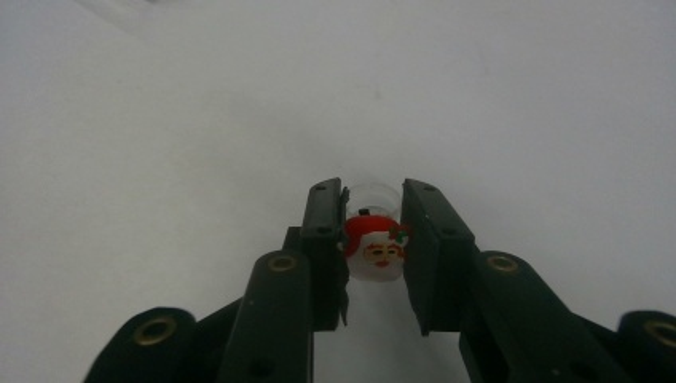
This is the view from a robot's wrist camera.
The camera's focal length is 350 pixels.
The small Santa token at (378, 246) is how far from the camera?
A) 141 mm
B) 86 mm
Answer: B
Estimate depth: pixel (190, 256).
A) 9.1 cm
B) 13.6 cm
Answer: B
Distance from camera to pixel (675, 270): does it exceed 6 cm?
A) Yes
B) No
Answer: A
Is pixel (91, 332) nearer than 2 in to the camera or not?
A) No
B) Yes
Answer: A
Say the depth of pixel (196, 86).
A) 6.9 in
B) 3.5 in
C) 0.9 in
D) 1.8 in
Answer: A
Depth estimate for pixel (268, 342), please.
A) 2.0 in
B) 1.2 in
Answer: A
